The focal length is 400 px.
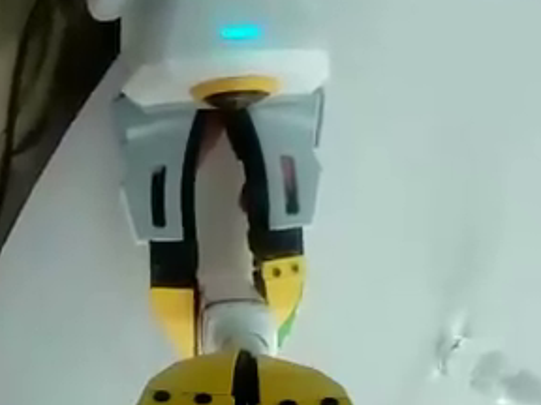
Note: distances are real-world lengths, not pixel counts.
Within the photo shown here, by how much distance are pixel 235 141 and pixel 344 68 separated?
104mm

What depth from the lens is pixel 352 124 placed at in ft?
0.809

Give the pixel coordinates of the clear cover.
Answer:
(496, 381)

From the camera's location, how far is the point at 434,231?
26.0 centimetres

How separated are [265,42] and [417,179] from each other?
18.6 centimetres

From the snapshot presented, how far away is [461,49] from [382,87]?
0.085 metres

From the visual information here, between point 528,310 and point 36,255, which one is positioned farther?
point 528,310

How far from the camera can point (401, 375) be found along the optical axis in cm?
25.6

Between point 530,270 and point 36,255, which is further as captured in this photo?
point 530,270

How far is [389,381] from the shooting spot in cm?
25.4

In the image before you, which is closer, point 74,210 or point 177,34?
point 177,34

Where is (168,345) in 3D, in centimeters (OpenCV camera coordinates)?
(-6.0, 8.7, 22.3)

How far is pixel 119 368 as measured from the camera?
0.216 metres

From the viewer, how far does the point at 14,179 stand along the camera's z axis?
0.239m

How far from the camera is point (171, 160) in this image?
0.169 meters

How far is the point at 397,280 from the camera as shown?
25.4cm

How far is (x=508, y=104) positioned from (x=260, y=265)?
0.245m

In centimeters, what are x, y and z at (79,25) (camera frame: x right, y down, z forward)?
(-14.2, -12.9, 25.1)
